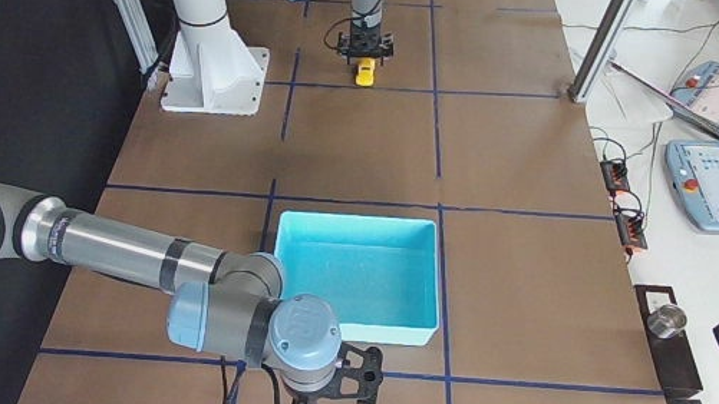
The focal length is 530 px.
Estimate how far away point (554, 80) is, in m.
1.493
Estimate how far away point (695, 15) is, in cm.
185.7
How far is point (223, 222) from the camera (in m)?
1.214
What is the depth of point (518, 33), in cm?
161.9
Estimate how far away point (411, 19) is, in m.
1.651
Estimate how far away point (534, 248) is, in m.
1.180
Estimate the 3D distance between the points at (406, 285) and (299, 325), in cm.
58.6
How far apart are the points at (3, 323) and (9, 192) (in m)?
0.490
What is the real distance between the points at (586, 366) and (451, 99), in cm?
76.5
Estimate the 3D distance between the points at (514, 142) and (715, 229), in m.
0.533
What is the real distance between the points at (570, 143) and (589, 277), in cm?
38.9
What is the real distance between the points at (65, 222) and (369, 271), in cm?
60.6
